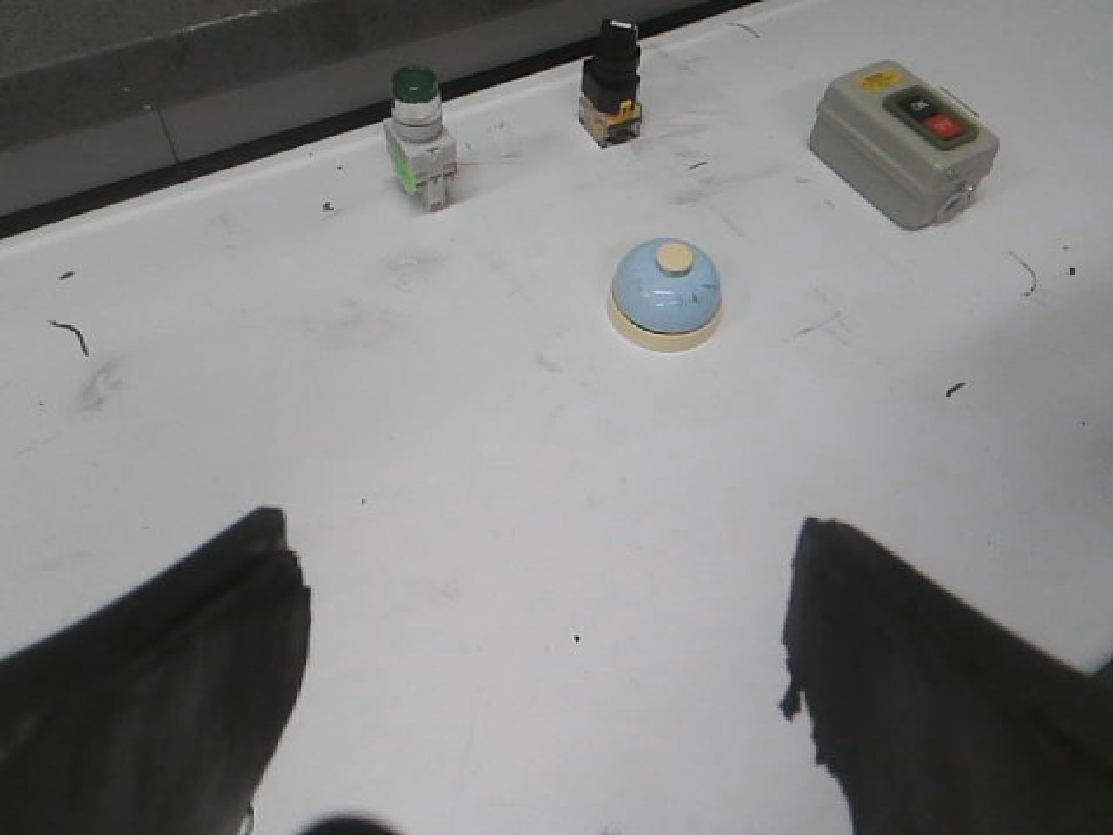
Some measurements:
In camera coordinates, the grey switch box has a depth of 49.8 cm.
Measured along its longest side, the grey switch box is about 11.0 cm.
